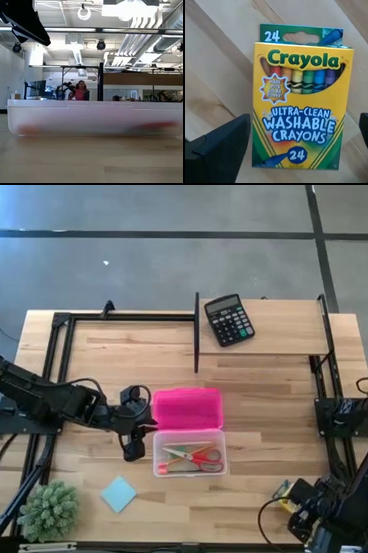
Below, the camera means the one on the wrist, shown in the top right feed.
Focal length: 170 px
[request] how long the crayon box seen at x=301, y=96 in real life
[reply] Approximately 11.7 cm
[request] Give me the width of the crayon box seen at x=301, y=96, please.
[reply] Approximately 6.9 cm
